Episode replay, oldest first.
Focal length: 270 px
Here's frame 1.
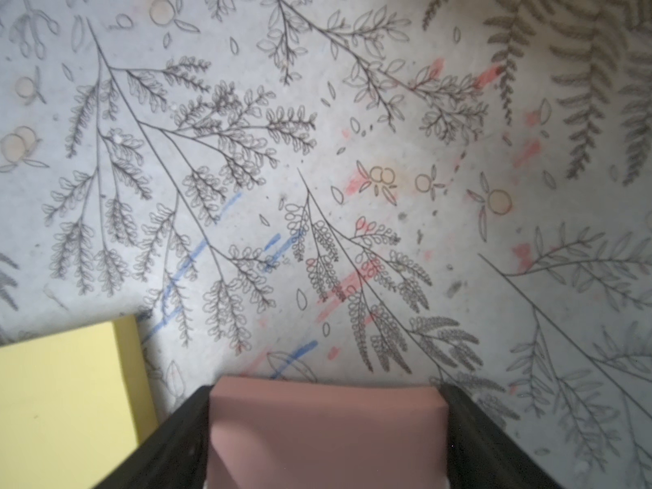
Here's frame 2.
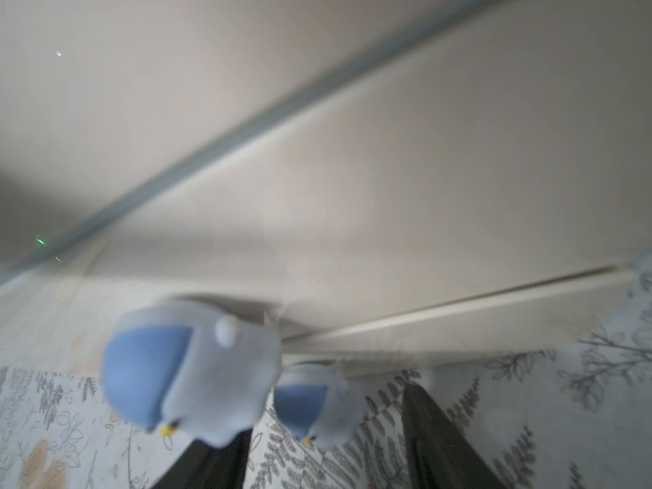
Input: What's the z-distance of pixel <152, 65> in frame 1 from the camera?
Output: 0.098m.
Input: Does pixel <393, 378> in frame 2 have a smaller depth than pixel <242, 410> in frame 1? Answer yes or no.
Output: No.
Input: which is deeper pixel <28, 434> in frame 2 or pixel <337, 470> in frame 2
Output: Pixel <28, 434> in frame 2.
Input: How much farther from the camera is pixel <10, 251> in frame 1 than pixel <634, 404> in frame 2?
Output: 0.020m.
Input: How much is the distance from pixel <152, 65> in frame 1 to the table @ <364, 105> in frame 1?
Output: 0.077m.
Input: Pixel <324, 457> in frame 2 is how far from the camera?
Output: 0.112m.
